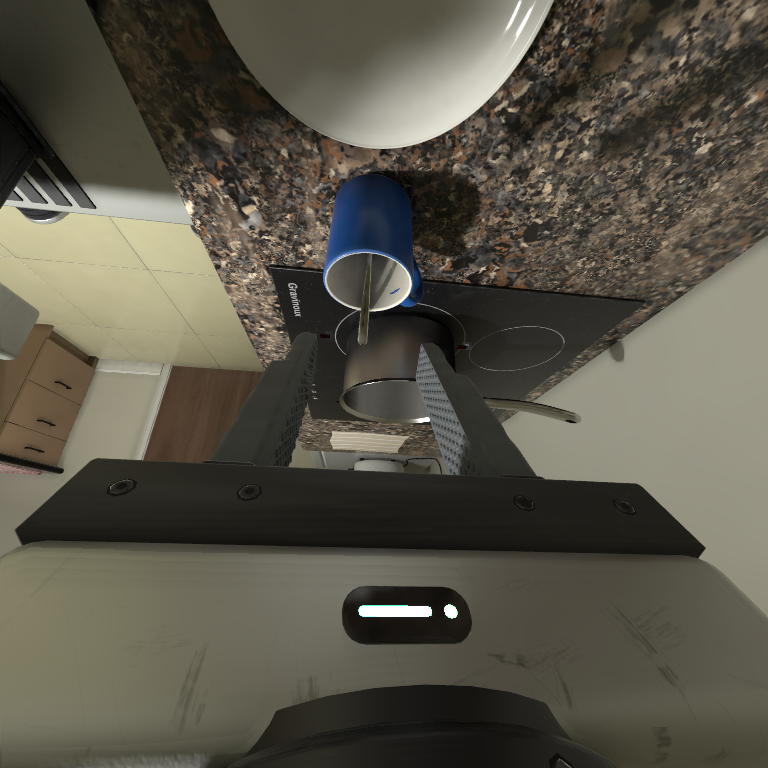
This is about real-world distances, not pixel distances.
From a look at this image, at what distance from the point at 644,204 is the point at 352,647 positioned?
43.3 cm

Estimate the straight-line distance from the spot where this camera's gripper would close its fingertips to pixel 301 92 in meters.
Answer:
0.198

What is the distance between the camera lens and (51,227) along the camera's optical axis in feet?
4.859

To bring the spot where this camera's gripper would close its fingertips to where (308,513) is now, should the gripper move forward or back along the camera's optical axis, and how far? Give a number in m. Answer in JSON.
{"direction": "back", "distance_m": 0.141}

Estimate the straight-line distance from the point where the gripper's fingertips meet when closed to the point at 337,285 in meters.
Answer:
0.144

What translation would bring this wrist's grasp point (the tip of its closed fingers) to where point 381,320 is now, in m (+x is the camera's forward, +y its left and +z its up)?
(0.275, -0.006, 0.073)

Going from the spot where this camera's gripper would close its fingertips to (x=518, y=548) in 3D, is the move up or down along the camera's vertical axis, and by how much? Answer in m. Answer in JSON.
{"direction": "down", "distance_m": 0.048}

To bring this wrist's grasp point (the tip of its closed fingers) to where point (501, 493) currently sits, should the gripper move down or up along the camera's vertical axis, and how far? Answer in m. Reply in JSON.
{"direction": "down", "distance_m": 0.041}

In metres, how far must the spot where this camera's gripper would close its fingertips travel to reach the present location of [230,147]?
0.236

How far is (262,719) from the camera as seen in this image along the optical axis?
0.128 ft

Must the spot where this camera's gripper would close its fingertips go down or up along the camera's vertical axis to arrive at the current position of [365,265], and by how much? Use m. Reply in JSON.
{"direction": "up", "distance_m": 0.106}

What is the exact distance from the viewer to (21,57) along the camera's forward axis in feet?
1.433

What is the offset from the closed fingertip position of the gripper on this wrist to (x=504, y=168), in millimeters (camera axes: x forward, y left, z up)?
(93, -115, 173)

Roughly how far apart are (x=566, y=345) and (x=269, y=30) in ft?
1.729

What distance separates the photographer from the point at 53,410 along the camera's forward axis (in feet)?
7.297

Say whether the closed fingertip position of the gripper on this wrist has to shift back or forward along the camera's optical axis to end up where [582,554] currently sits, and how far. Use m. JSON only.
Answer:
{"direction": "back", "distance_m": 0.142}

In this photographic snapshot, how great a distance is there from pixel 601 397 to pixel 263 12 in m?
0.632

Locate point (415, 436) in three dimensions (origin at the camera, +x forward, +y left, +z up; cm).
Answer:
(110.7, -10.2, -17.0)

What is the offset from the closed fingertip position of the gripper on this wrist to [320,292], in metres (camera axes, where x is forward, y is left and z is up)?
(0.245, 0.074, 0.104)

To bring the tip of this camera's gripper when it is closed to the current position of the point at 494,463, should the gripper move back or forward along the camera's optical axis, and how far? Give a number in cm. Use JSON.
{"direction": "back", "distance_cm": 10.3}
